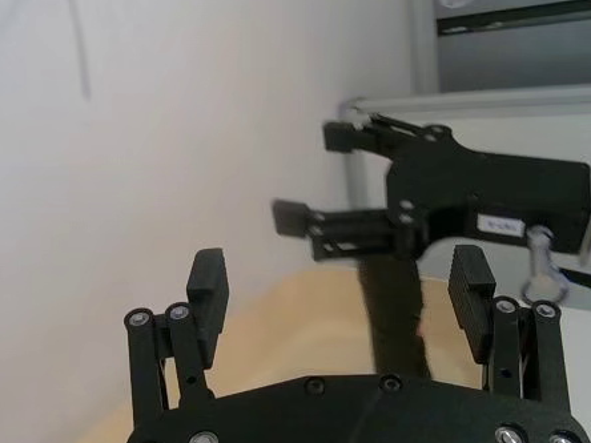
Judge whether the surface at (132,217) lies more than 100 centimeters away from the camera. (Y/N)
N

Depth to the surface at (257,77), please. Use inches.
about 25.2 inches

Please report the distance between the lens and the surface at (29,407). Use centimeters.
about 44.1 centimeters

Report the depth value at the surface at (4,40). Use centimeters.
about 38.5 centimeters

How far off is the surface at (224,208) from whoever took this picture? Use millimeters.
about 614 millimeters

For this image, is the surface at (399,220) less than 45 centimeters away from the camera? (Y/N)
Y

